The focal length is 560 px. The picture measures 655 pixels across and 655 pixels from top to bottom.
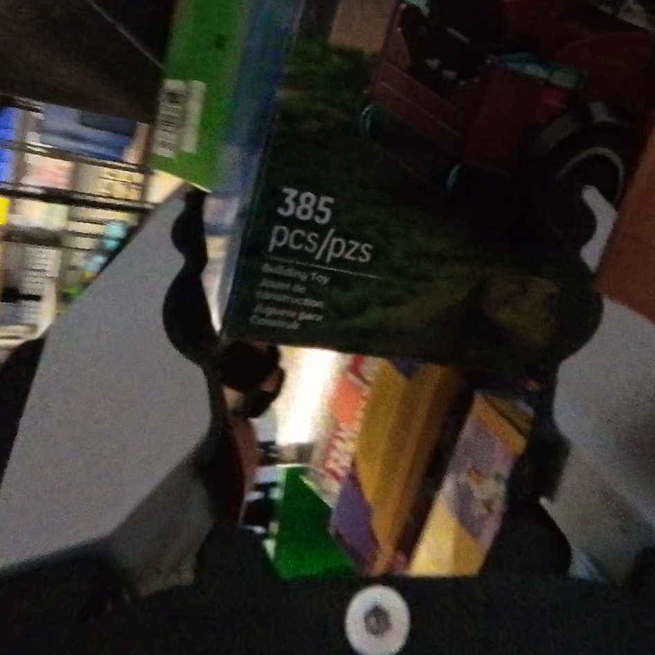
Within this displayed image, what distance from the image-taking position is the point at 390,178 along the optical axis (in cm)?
13.7

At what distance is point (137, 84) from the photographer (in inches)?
10.93

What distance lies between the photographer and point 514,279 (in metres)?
0.164

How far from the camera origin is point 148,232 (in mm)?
115

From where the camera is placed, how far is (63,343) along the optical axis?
0.304 feet
